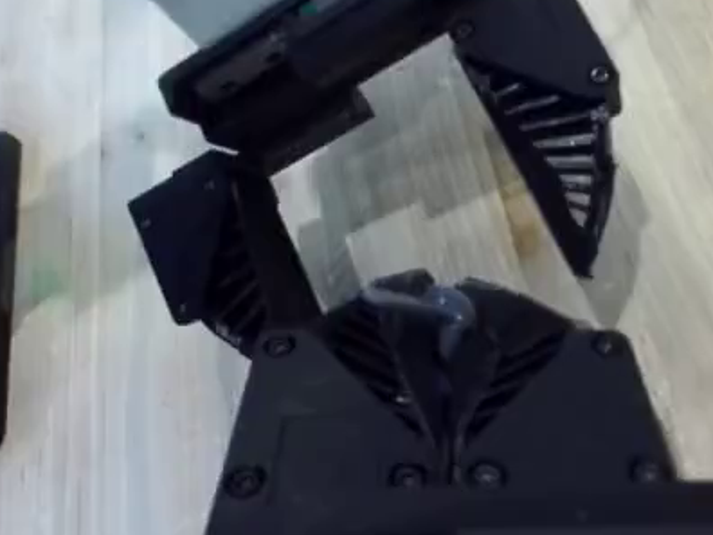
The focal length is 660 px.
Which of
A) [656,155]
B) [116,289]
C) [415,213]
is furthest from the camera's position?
[116,289]

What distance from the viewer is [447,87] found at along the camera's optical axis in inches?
13.53

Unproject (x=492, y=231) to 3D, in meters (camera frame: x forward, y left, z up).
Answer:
(0.308, -0.065, 0.017)

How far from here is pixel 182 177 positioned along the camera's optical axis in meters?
0.251

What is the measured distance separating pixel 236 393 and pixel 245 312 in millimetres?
97

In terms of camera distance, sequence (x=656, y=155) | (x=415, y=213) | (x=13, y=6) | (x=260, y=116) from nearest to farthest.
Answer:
(x=260, y=116), (x=656, y=155), (x=415, y=213), (x=13, y=6)

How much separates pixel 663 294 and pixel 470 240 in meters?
0.091

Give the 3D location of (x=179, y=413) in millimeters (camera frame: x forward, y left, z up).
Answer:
(343, 87, -72)

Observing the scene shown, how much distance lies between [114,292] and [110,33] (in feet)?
0.617

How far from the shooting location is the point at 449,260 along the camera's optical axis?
31.2 cm

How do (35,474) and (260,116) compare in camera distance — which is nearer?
(260,116)

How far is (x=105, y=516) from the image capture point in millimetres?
341

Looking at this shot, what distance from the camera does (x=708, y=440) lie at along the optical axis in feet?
0.806

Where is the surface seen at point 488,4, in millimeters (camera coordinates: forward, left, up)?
(203, -42, 84)

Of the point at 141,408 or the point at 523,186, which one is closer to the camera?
the point at 523,186

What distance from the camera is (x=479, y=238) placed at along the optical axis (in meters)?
0.310

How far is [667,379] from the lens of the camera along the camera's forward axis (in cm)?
25.8

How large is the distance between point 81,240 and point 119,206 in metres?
0.029

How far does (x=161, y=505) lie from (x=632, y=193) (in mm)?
266

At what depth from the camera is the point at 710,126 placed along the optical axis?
282 millimetres

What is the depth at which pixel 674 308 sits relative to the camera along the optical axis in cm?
26.5

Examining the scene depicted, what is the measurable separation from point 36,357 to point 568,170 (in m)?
0.316

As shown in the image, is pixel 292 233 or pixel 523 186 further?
pixel 292 233
